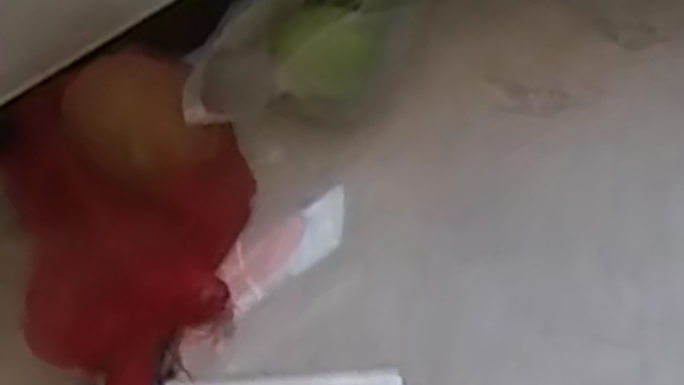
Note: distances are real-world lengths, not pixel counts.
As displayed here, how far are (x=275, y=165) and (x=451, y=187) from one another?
246 mm

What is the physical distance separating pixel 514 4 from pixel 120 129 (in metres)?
0.618

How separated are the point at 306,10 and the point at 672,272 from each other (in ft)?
2.062

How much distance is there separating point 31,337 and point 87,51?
38.5 centimetres

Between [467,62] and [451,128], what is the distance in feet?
0.361

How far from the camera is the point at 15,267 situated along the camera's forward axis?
132.8cm

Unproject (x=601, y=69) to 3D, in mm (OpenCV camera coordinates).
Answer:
(383, -182, 1506)

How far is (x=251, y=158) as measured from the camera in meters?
1.402

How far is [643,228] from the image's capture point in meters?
1.369

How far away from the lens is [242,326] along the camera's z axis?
1362 mm

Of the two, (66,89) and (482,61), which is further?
(482,61)

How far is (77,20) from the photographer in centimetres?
134.4

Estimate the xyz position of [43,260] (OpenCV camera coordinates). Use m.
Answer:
(-0.384, 0.088, 1.327)

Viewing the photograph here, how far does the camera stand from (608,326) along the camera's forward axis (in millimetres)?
1340

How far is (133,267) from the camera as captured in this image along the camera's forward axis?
1.332 meters

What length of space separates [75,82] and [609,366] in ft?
2.587

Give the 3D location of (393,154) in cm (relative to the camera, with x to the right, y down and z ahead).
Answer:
(7.2, -5.3, 143.3)

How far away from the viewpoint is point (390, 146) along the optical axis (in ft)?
4.701

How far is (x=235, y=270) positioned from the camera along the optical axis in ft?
4.497
